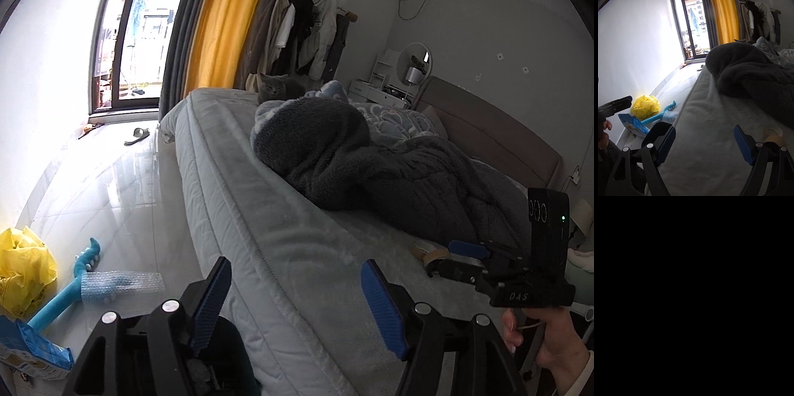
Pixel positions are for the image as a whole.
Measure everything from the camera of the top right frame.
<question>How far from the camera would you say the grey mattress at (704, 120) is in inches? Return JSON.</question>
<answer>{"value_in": 9.6}</answer>
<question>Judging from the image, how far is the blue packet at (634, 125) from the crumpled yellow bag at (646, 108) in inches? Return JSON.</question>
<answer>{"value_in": 13.9}</answer>
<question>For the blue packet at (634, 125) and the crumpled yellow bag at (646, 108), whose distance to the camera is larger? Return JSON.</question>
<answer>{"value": "crumpled yellow bag"}</answer>
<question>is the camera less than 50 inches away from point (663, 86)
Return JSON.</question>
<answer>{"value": false}</answer>
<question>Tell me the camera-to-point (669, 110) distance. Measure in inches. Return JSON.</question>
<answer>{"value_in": 38.9}</answer>
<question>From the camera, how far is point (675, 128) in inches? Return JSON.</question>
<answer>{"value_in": 10.1}</answer>
